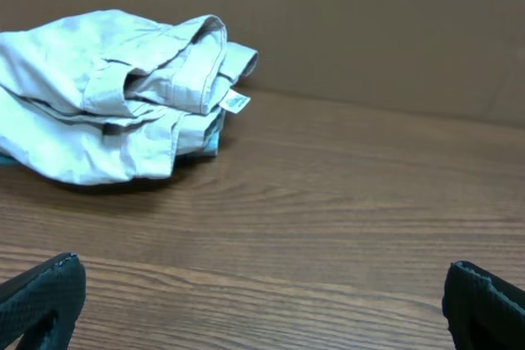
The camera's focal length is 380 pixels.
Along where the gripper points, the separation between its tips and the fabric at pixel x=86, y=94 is 24.3cm.
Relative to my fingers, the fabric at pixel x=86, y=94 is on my left.
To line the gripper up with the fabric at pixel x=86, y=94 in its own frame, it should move 15.9cm left and 3.6cm down.
